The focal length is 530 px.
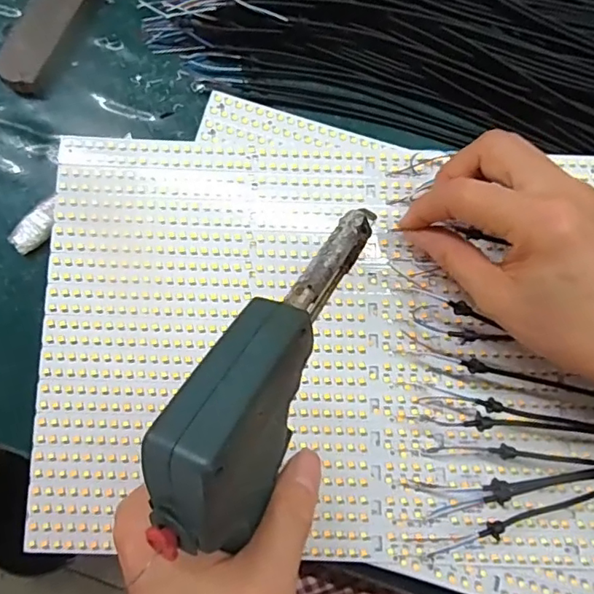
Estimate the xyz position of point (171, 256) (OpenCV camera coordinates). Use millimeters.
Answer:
(-75, -24, 301)

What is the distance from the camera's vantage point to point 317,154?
0.32m

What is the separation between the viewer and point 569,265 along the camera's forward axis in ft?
0.80

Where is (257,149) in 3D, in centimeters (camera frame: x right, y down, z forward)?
(-2.5, -9.1, 31.6)

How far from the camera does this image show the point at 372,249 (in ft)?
1.05

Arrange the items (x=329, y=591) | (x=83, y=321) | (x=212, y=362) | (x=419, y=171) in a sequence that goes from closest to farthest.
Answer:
(x=212, y=362) < (x=83, y=321) < (x=419, y=171) < (x=329, y=591)

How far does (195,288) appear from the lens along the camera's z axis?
0.30 meters

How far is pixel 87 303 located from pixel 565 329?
0.24 m

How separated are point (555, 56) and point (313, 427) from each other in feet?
0.92

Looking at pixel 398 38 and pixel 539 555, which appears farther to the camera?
pixel 398 38

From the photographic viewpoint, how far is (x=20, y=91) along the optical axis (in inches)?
13.43

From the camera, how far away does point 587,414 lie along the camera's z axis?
1.068ft

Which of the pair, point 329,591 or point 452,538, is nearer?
point 452,538

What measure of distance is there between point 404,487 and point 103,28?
360 mm

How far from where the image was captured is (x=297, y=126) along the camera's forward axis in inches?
12.72

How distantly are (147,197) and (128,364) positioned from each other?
98mm

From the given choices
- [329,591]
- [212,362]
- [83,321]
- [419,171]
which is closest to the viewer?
[212,362]

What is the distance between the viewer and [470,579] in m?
0.31

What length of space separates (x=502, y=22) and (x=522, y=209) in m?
0.17

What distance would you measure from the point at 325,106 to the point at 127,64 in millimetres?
145

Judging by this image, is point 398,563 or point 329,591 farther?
point 329,591

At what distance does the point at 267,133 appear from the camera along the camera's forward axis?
31.9 cm

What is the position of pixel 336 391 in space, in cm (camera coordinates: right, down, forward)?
(2.0, 5.3, 30.9)
